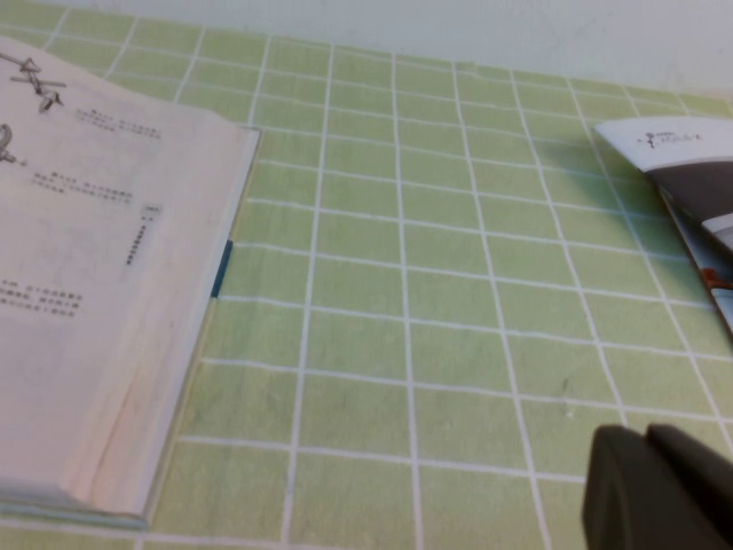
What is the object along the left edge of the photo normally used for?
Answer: It is normally used for reading.
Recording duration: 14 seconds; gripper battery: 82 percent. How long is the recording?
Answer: The recording is 14 seconds long.
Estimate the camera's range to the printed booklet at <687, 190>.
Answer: 41.2 centimeters
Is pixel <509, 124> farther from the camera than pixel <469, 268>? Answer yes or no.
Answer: yes
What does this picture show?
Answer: A green surface with a grid of white lines has an open book with text and drawings on the left, part of another printed item at the right, and a dark, blurry shape in the lower right corner.
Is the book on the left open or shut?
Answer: The book is lying open.
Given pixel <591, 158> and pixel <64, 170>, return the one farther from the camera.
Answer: pixel <591, 158>
